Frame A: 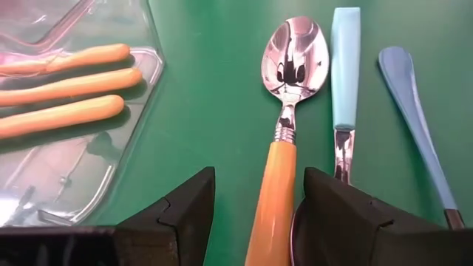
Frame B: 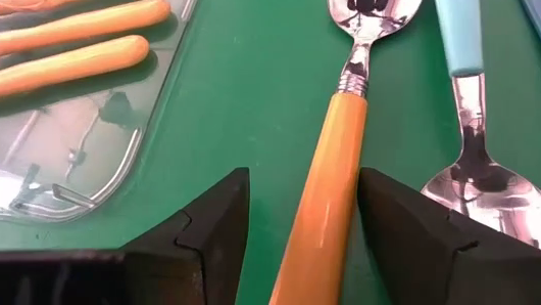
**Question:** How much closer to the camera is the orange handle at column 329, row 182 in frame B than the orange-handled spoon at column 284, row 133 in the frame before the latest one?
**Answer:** 2.3 cm

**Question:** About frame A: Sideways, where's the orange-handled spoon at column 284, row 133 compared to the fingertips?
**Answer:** 1.3 cm to the right

